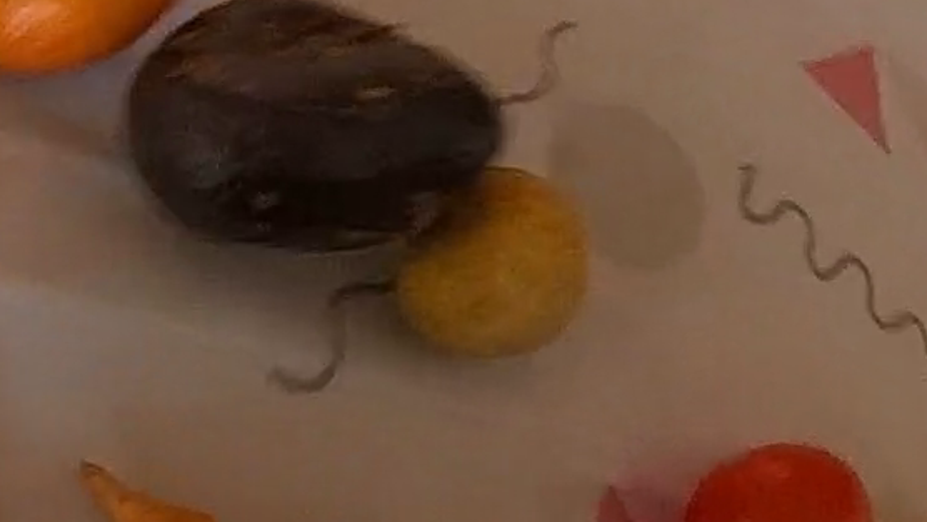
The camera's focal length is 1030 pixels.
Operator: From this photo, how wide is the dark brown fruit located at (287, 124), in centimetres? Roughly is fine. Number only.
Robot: 5
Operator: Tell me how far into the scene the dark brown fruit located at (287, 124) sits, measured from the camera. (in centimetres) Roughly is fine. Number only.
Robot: 11
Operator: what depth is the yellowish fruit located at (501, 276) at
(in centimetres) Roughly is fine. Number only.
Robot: 13
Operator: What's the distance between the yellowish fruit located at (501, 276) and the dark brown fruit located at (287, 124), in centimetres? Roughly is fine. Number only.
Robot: 4
